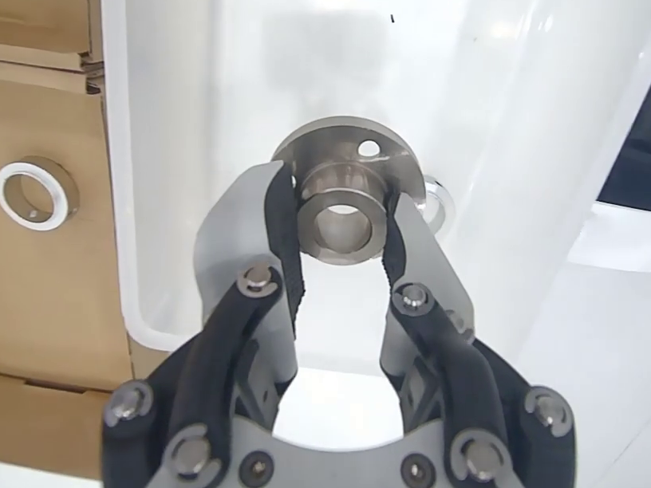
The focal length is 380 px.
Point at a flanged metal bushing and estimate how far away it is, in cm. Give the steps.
Location: (345, 147)
Edge pixels: (331, 117), (376, 256)
Size in pixels = sqrt((376 - 331)^2 + (256 - 117)^2) = 146 px
Physical size: about 5.0 cm
Depth = focal length * physical size / size in pixels = 380 * 5.0 / 146 = 13.0 cm
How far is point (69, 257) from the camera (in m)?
0.279
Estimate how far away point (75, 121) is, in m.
0.234
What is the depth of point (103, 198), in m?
0.258
